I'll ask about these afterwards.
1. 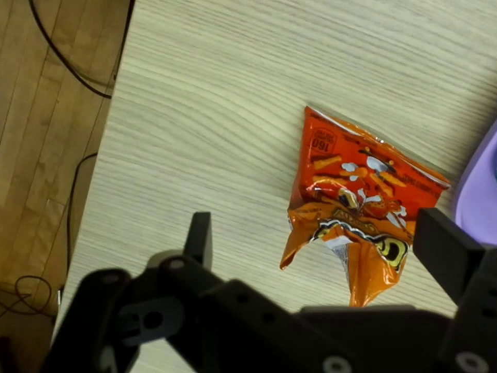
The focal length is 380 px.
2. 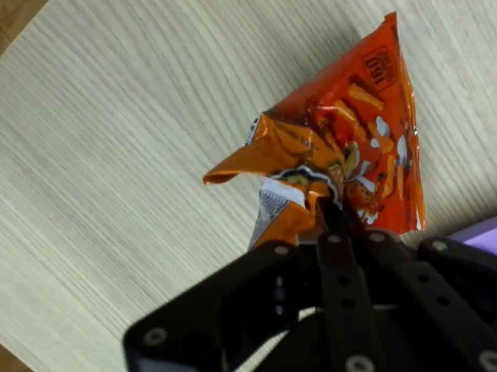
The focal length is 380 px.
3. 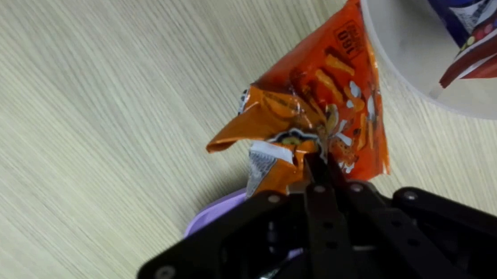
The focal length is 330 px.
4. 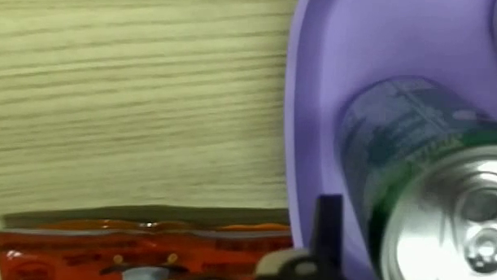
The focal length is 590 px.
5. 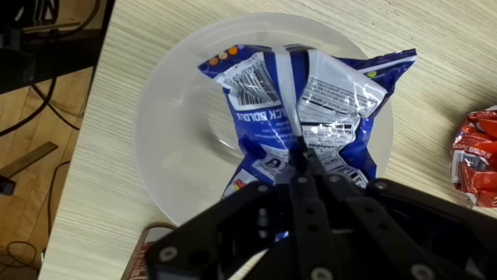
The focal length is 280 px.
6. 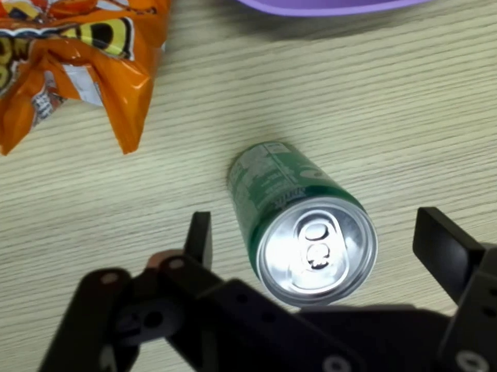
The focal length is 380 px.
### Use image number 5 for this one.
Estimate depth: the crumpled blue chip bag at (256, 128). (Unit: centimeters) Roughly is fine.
17

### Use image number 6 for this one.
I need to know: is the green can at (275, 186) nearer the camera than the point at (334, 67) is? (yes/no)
Yes.

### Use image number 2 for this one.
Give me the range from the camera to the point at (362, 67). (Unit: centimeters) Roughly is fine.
16

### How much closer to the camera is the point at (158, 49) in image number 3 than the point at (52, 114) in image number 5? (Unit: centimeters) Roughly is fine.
76

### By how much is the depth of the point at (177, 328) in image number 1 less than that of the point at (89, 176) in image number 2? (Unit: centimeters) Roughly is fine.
16

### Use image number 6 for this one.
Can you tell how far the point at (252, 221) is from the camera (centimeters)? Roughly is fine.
17

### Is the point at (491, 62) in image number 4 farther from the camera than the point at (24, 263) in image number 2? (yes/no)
No.

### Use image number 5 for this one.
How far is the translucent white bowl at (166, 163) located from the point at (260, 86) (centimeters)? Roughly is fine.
14

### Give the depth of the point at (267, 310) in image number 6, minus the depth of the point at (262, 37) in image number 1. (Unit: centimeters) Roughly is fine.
-18

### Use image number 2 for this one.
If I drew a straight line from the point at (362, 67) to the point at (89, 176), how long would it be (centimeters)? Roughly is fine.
20

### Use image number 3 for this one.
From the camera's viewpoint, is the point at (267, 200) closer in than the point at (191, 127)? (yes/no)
Yes.

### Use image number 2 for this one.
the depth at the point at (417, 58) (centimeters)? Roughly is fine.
21

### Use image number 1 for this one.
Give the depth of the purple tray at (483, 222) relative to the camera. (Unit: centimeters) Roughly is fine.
29

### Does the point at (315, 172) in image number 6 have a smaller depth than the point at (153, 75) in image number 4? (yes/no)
Yes.

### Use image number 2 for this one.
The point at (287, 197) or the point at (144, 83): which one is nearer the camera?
point at (287, 197)

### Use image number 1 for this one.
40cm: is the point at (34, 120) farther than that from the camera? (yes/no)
Yes.

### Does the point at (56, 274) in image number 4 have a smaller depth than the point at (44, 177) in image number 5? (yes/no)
Yes.

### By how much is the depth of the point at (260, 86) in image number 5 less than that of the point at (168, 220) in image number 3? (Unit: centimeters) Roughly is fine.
20

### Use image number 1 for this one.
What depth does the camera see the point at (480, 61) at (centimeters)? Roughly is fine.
26

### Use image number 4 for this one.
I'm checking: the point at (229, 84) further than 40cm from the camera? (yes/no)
No.

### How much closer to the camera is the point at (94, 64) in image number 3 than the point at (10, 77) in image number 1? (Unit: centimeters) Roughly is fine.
74

